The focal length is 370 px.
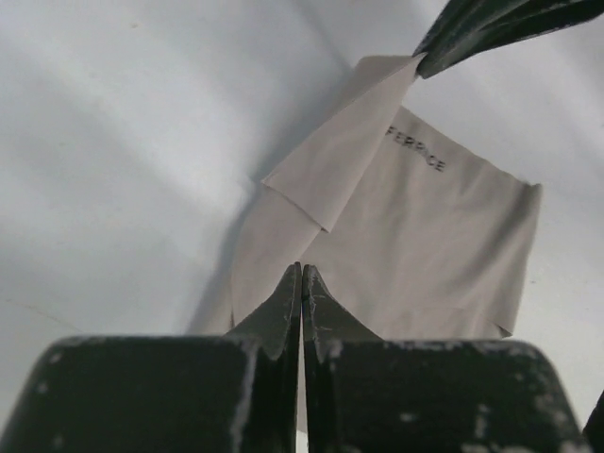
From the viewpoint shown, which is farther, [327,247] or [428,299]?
[428,299]

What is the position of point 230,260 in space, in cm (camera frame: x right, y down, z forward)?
(-4.4, 1.9, 21.8)

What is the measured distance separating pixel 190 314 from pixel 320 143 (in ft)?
0.396

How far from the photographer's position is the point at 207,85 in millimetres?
212

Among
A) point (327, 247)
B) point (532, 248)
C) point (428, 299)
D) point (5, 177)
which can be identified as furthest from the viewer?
point (532, 248)

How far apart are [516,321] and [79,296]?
0.312 meters

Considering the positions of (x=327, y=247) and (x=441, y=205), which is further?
(x=441, y=205)

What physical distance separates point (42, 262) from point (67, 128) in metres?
0.070

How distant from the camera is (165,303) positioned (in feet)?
0.674

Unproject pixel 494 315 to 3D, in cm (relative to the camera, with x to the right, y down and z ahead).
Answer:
(15.0, 6.8, 28.9)

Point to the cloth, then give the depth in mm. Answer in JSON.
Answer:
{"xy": [425, 245], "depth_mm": 265}

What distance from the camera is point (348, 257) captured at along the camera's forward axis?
244 millimetres

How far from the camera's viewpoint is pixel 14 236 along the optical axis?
0.593 ft

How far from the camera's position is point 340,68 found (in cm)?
24.0

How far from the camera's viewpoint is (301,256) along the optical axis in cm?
23.3

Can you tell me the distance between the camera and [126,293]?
19.9 centimetres

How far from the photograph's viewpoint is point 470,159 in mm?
278

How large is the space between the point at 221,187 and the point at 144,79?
71mm
